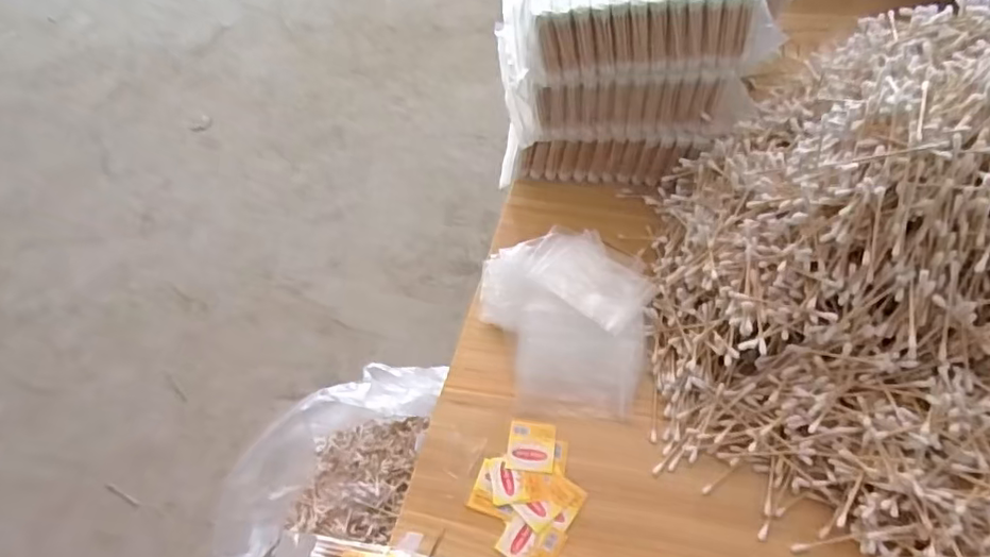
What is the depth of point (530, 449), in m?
0.492
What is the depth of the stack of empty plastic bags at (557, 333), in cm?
55.6
